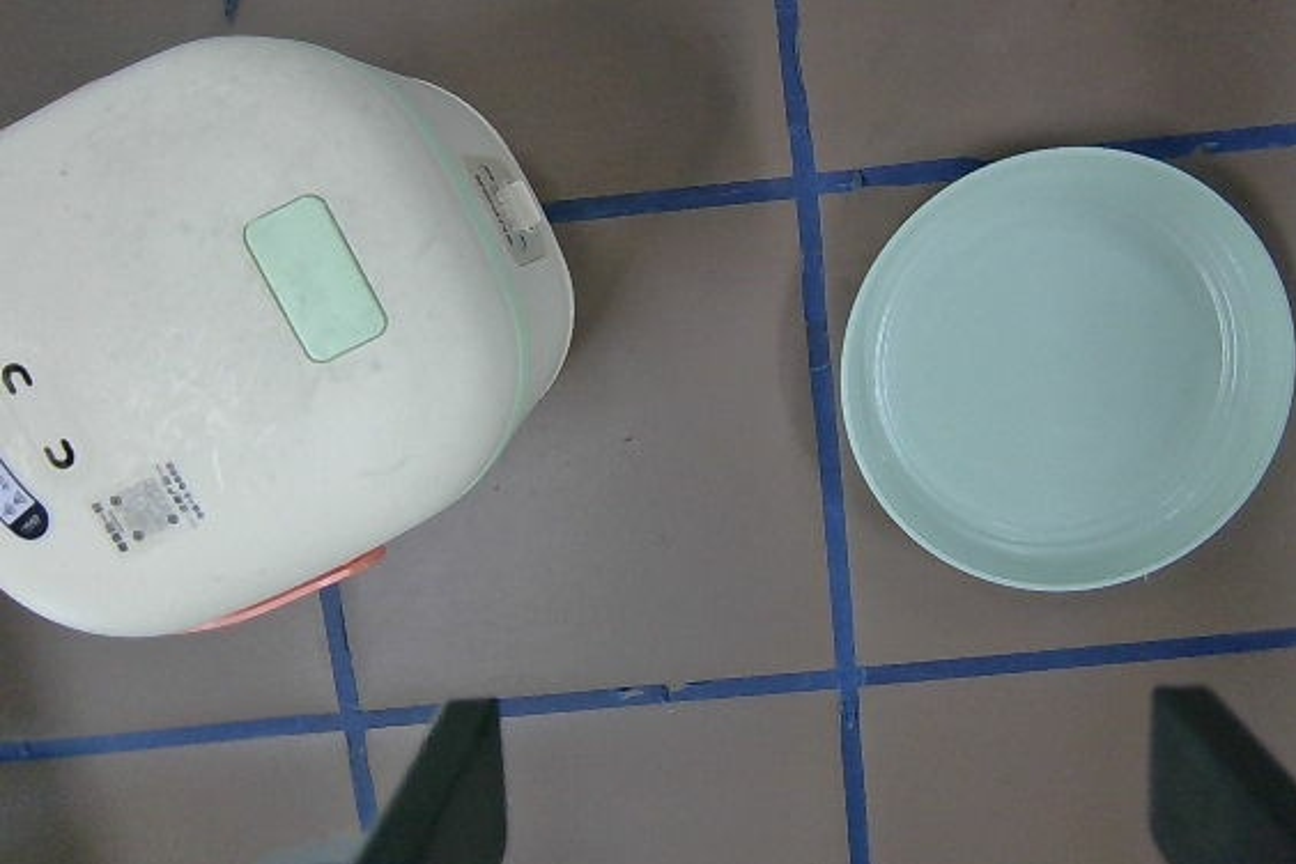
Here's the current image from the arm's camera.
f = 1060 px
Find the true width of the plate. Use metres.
~0.20 m
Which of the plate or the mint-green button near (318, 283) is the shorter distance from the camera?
The mint-green button
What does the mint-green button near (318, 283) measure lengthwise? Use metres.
~0.04 m
